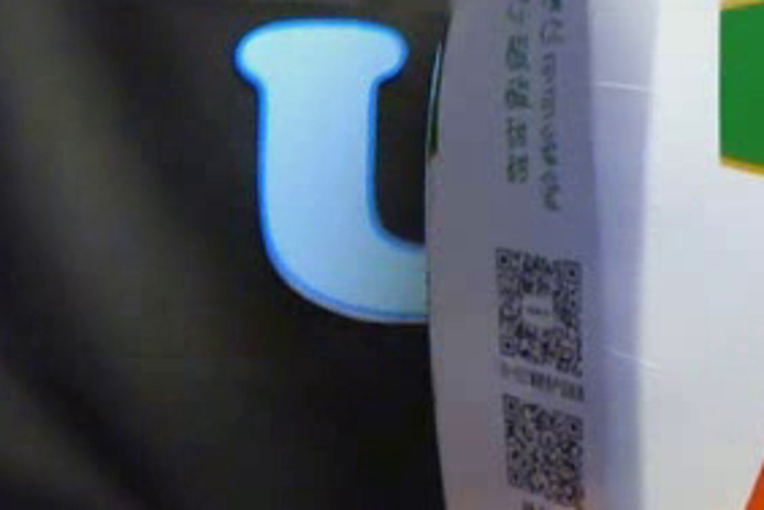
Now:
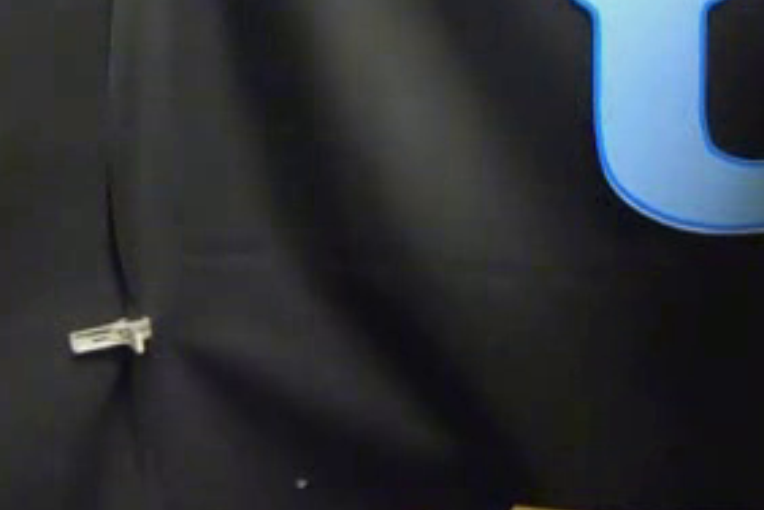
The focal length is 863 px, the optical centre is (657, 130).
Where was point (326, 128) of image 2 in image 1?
[3, 195]
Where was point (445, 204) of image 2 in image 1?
[109, 279]
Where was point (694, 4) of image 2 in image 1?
[364, 79]
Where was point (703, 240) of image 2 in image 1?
[368, 326]
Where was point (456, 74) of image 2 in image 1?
[120, 144]
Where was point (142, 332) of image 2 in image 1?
out of view
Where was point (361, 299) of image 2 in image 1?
[38, 373]
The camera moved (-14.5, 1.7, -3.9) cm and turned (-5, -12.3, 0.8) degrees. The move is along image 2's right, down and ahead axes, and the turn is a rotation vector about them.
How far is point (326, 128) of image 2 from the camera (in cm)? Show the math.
Match in image 1: (3, 195)
Lens distortion: too large to triangulate
Depth ≈ 82.8 cm
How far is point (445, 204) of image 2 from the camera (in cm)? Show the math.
Match in image 1: (109, 279)
Lens distortion: too large to triangulate
Depth ≈ 82.5 cm
